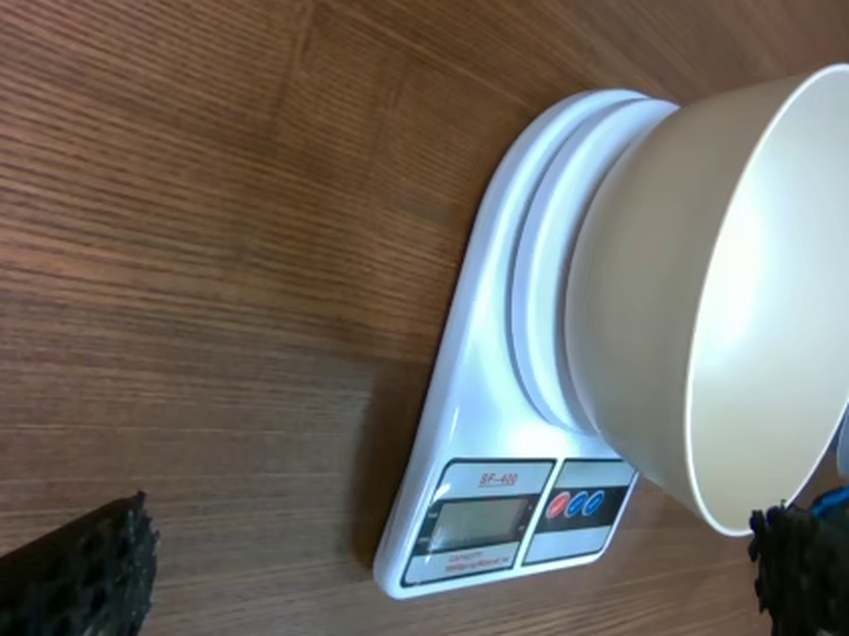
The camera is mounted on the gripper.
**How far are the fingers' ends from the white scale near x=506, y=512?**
Around 0.188 meters.

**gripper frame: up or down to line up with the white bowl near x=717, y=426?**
Down.

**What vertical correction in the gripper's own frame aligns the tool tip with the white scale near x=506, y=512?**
Down 0.125 meters.

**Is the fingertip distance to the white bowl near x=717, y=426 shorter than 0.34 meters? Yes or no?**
Yes.

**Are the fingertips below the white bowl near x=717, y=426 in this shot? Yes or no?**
Yes.

